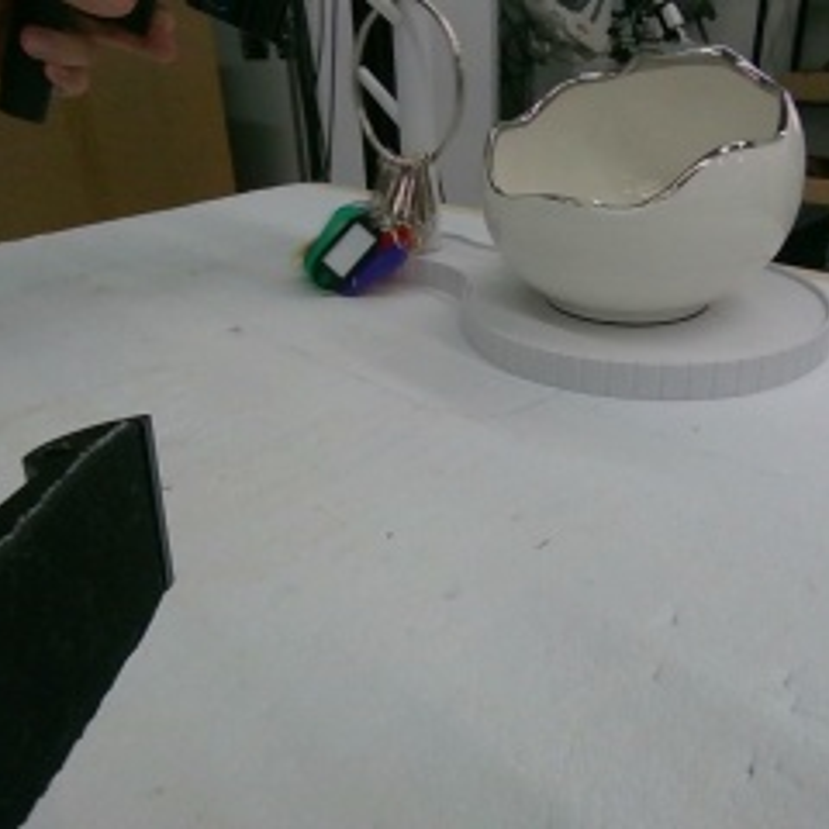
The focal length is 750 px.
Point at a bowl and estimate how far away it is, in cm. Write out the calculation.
Position in the image: (637, 233)
Edges: (496, 239), (802, 142)
Apparent size = sqrt((802 - 496)**2 + (239 - 142)**2) = 321 px
True size ~ 12.3 cm
Distance from the camera = focal length * true size / apparent size = 750 * 12.3 / 321 = 28.7 cm
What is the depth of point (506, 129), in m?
0.346
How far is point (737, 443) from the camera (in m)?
0.257
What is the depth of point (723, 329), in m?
0.310
